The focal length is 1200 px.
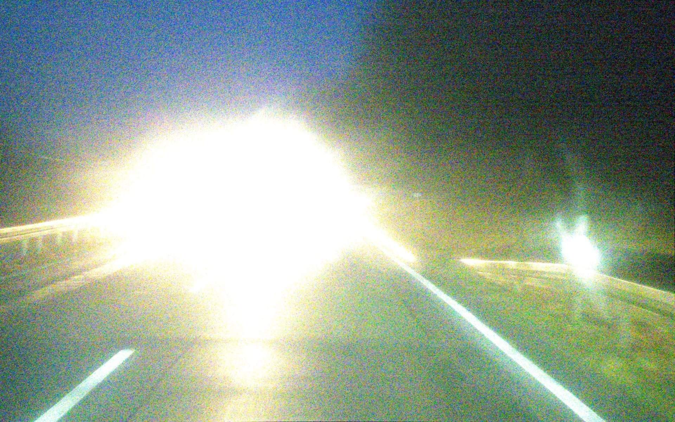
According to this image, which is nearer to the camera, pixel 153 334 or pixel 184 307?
pixel 153 334

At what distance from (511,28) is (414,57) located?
15.2 meters

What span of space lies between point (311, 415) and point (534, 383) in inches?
89.2

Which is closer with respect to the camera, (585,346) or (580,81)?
(585,346)

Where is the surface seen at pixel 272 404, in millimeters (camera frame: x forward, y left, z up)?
(8469, 442, -1381)

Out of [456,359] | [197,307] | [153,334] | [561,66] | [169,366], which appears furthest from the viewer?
[561,66]

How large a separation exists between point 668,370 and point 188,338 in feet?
15.2

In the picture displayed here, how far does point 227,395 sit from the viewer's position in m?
8.87

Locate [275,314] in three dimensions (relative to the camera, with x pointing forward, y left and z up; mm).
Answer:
(14075, 700, -1252)

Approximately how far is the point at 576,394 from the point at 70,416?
3.69 meters

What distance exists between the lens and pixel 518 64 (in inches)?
1437

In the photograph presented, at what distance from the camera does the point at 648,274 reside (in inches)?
583

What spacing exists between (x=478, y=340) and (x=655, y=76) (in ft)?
42.8

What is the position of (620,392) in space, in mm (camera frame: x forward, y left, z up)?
(9162, -2172, -1408)

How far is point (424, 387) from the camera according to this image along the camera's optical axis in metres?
9.19

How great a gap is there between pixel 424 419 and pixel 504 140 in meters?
35.3

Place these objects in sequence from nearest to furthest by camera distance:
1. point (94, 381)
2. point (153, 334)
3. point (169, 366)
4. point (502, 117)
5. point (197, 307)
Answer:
1. point (94, 381)
2. point (169, 366)
3. point (153, 334)
4. point (197, 307)
5. point (502, 117)

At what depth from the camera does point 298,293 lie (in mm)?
16739

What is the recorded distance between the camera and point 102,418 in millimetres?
7844

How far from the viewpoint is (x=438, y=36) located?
4588 centimetres

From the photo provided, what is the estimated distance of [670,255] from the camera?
1447 centimetres

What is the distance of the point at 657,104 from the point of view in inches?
904

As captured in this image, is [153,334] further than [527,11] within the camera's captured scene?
No
